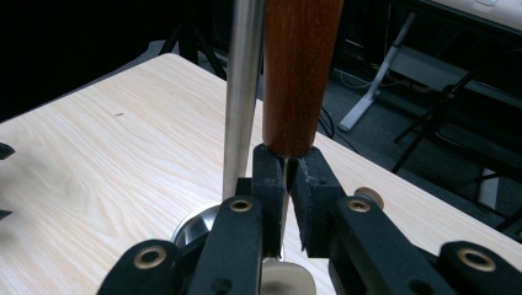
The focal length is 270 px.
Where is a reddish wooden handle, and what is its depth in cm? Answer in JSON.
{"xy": [302, 21], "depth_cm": 6.9}
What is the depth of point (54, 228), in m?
0.342
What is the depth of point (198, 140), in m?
0.476
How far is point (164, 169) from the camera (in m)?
0.425
